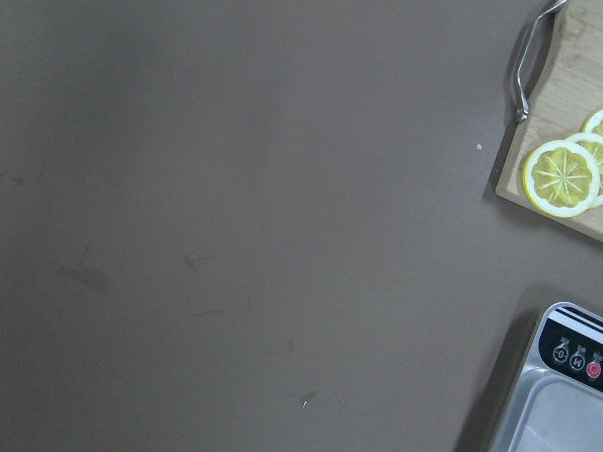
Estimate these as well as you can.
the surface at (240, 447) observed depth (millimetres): 332
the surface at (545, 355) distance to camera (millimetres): 342
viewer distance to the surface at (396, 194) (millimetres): 361
